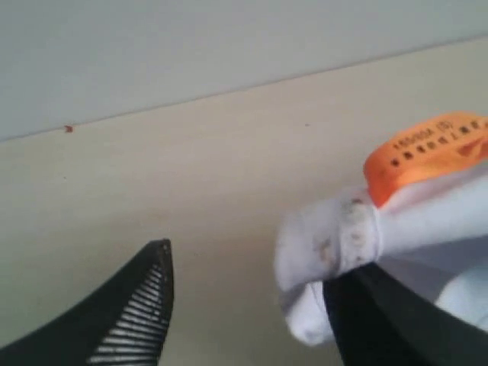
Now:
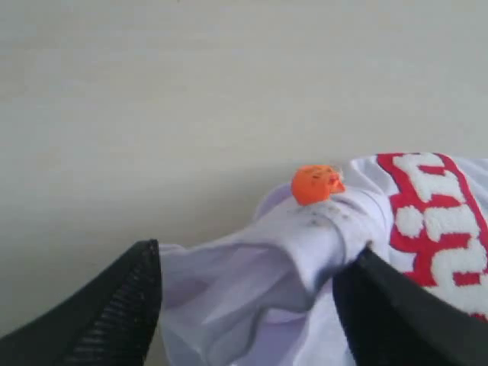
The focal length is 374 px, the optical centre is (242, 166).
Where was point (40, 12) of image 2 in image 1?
[144, 165]
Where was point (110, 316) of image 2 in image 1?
on the gripper
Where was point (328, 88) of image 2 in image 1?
out of view
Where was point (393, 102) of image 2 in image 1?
out of view
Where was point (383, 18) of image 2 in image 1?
out of view
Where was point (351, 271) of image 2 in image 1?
on the gripper
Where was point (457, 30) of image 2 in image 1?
out of view
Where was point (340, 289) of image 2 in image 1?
on the gripper
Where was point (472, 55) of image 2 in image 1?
out of view
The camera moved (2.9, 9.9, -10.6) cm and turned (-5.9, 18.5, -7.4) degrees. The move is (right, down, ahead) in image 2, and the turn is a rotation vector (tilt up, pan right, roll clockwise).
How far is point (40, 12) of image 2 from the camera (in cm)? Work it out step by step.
In image 1: (144, 165)
Lens distortion: small
With the camera's turn undone = (144, 165) rotated by (5.9, -18.5, 7.4) degrees = (0, 99)
Shift in y = 99 - 12 = 87 px
Pixels from centre = 99 - 166 = -67 px
Depth = (focal length · move down - pixels from centre · move ahead) / shift = (374 · 9.9 - (-67) · (-10.6)) / 87 = (3702.6 - 710.2) / 87 = 2992.4 / 87 = 34.4 cm
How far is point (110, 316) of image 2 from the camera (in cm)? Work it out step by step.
In image 1: it moves with the camera, so can't triangulate
Depth by eye ≈ 8.0 cm
